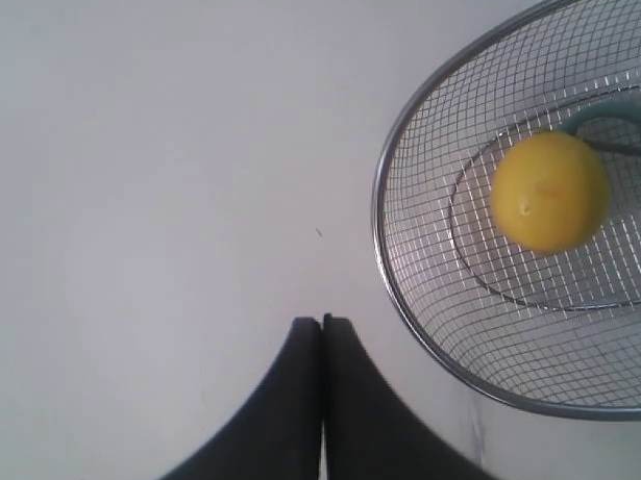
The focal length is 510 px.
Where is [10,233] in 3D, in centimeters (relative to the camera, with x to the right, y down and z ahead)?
(-19.2, -0.4, 31.9)

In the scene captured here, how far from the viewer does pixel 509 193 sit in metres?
0.262

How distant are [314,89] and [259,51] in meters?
0.043

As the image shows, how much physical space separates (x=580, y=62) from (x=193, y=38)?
238 millimetres

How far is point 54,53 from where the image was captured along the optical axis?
1.055 ft

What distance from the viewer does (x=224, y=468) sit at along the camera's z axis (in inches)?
2.52

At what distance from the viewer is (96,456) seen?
1.027 feet

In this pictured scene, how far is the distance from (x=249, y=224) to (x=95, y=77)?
135 mm

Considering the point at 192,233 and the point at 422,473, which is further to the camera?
the point at 192,233

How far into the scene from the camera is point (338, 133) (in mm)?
318

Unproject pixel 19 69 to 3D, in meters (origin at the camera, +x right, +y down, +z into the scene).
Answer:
(-0.191, -0.108, 0.322)

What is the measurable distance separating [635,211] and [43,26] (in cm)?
38.2

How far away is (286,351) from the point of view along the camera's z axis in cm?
9.9

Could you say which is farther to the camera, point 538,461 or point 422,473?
point 538,461

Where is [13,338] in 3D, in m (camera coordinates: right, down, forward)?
(-0.187, 0.060, 0.317)

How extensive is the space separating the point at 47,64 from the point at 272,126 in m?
0.148

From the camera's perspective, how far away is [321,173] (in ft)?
1.043

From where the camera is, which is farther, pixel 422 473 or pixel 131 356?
pixel 131 356

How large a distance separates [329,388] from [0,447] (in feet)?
1.026

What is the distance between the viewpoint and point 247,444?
70mm

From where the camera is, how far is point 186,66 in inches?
12.63
